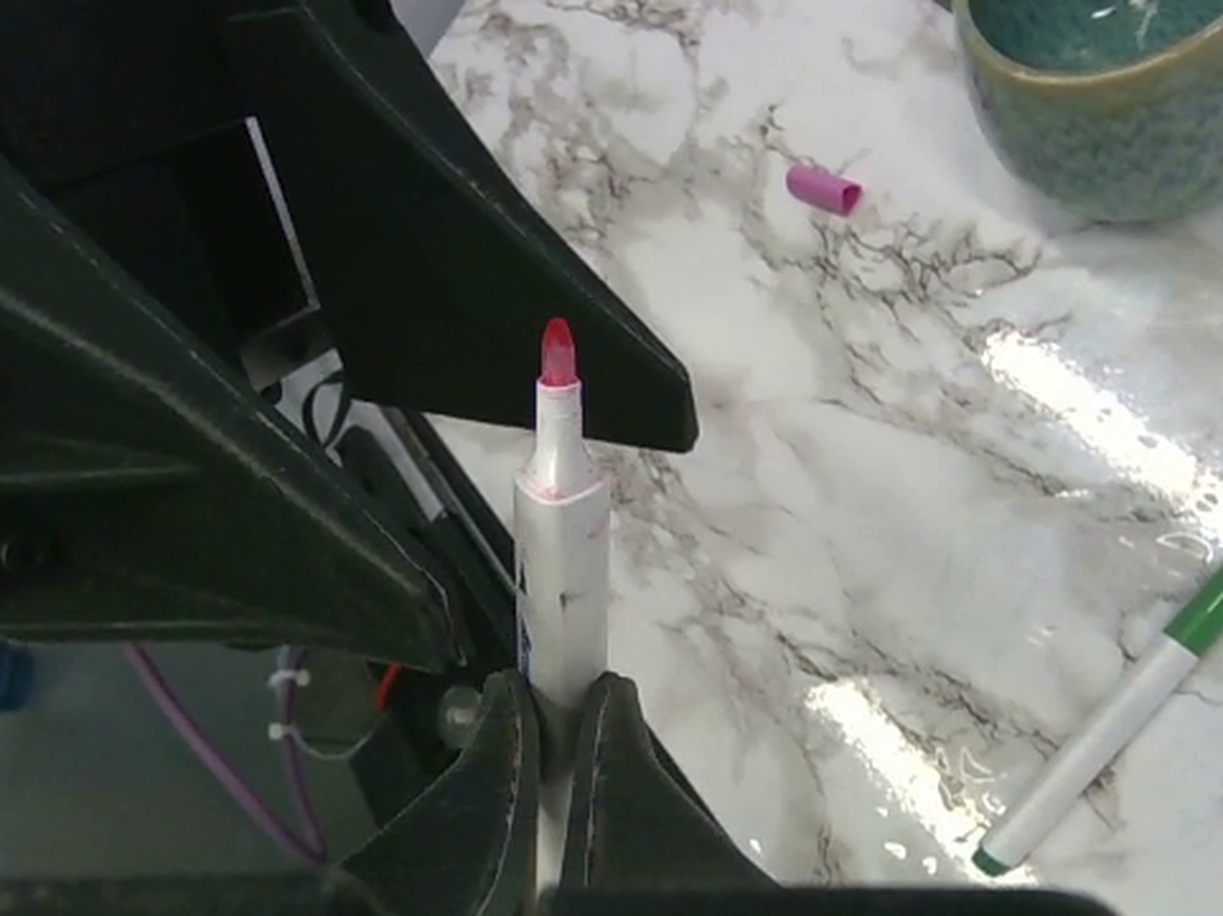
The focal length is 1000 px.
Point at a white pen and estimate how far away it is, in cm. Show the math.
Position in the image: (565, 499)
Edges: (517, 601), (608, 601)
Size in the image = 608 - 517 = 91 px
Real size ~ 1.2 cm
Distance = focal length * real size / size in the image = 1000 * 1.2 / 91 = 13.2 cm
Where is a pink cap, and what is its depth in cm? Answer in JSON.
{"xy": [830, 194], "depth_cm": 39.6}
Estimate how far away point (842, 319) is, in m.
0.39
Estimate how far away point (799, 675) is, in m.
0.37
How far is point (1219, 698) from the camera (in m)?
0.29
